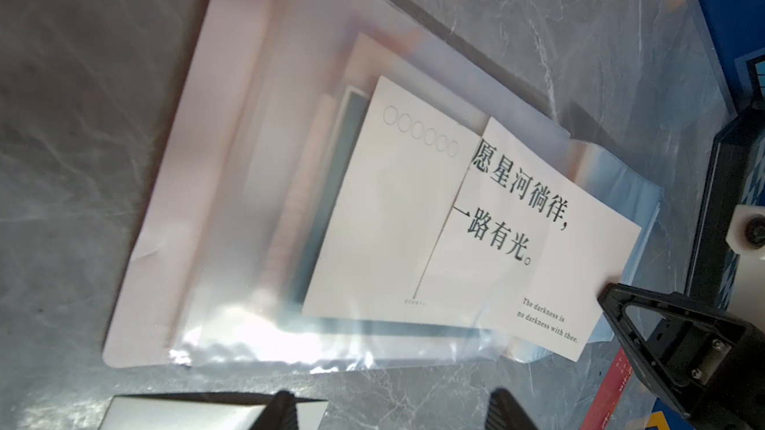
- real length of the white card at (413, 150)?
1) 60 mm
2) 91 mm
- 2)
